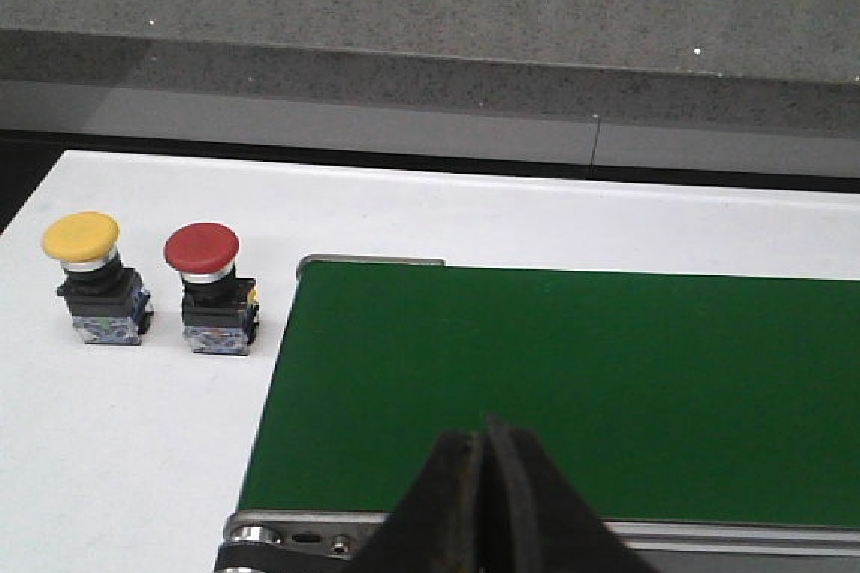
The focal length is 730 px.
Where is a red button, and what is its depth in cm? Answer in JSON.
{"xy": [201, 249], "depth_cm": 39.7}
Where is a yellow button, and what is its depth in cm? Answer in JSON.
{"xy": [81, 237], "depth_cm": 39.9}
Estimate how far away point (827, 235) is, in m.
0.55
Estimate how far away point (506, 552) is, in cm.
9.4
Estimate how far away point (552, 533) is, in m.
0.08
